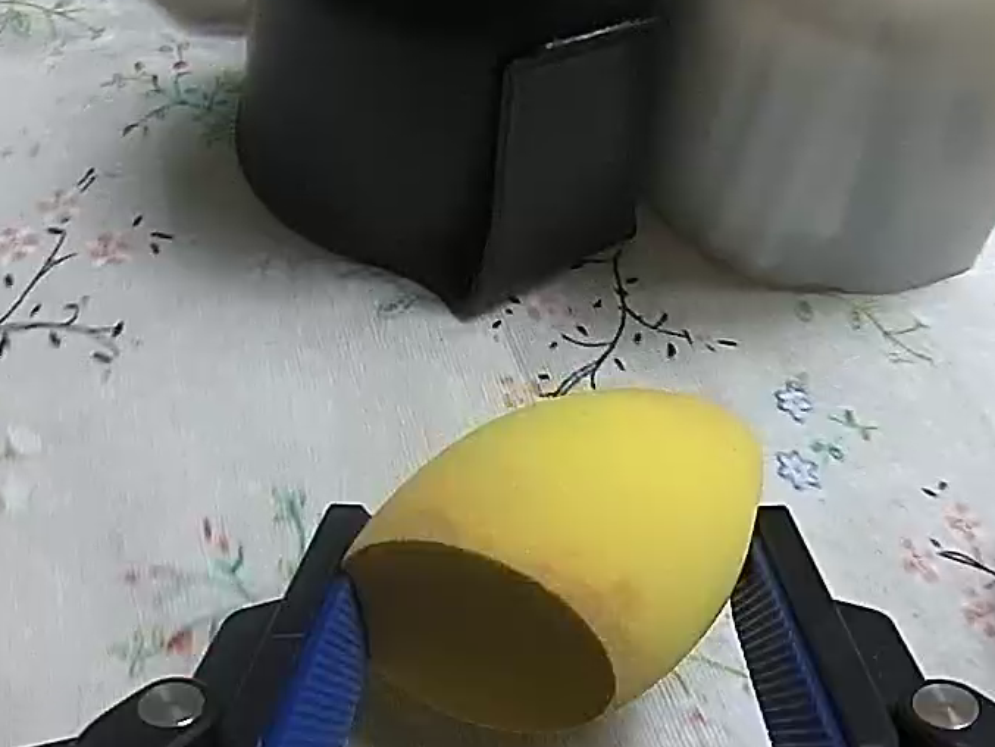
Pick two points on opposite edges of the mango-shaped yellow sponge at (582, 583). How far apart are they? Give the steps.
Real size ≈ 3.6 cm
Endpoints: (485, 423), (646, 687)
Size in pixels = √((646 - 485)² + (687 - 423)²) = 309 px
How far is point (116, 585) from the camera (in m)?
0.130
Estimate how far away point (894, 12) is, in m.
0.147
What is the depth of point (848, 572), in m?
0.161
